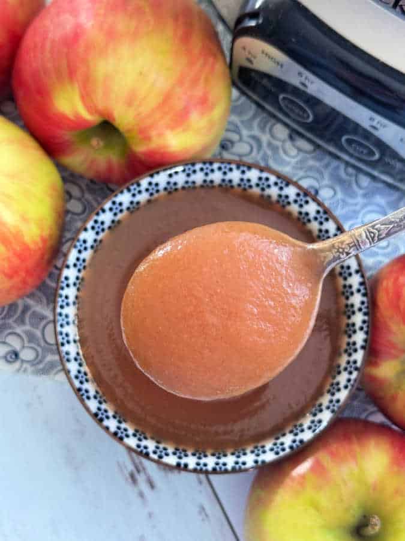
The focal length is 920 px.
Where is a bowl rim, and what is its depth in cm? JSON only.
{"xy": [123, 442], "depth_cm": 33.0}
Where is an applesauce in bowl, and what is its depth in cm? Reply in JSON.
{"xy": [166, 410], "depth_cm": 33.4}
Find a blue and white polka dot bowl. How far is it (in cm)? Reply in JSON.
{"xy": [300, 213], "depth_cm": 33.8}
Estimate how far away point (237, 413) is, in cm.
33.6
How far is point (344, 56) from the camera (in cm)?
28.9
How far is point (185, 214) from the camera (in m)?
0.340
